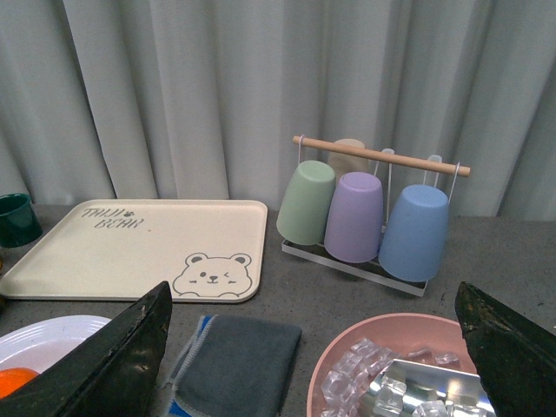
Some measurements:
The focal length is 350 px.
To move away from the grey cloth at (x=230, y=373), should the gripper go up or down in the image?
Up
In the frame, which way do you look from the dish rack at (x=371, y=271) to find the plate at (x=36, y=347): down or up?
Down
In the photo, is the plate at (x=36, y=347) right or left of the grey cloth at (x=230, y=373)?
Left
